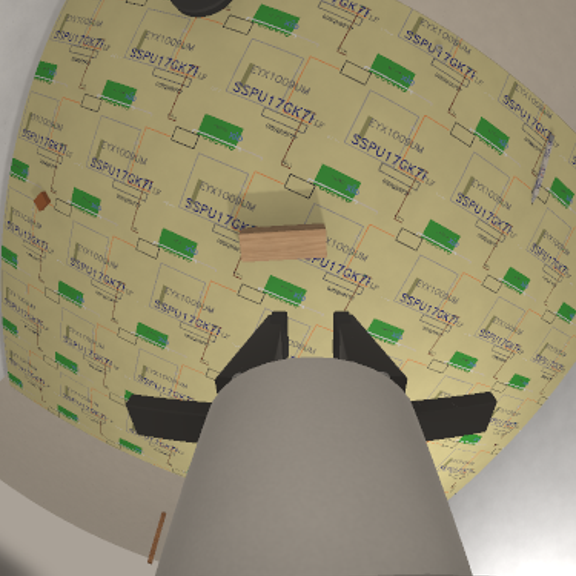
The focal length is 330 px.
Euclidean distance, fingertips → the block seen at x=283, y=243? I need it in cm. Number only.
26.8
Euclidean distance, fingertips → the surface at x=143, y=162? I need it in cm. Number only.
37.3
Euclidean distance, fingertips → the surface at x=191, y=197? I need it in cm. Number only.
33.3
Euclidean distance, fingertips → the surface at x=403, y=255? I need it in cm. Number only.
33.1
